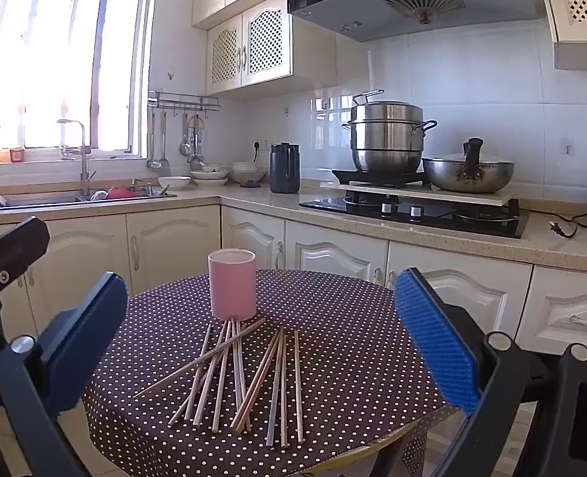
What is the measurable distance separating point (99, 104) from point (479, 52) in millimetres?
1897

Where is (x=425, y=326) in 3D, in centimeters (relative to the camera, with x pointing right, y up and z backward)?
(4.2, -2.9, -9.8)

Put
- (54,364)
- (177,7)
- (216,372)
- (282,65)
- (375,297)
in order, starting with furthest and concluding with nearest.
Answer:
(177,7) → (282,65) → (375,297) → (216,372) → (54,364)

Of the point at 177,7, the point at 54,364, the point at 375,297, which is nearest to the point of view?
the point at 54,364

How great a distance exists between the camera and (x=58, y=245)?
0.97 metres

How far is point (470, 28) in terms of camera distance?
101.3cm

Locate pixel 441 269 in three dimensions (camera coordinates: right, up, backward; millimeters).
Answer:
(375, -90, -790)

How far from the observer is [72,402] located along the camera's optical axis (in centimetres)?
6.7

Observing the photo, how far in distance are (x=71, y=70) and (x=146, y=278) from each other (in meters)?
1.20

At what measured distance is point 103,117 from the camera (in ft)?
5.03

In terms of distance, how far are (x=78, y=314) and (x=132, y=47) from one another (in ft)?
6.63

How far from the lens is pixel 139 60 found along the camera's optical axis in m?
1.56

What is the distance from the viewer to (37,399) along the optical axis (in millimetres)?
49

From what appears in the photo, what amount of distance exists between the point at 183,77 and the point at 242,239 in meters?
1.10

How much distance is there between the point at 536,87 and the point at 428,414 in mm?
1192

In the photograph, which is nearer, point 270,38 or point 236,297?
point 236,297

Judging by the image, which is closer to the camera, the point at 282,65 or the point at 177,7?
the point at 282,65

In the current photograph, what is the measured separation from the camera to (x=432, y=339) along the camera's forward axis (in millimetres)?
93

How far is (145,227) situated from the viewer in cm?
121.6

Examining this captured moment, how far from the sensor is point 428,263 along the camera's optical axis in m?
0.81

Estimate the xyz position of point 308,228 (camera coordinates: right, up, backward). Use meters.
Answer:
(0.050, 0.032, -1.085)

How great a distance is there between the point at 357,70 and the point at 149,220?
117.0 centimetres

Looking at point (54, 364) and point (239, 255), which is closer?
point (54, 364)
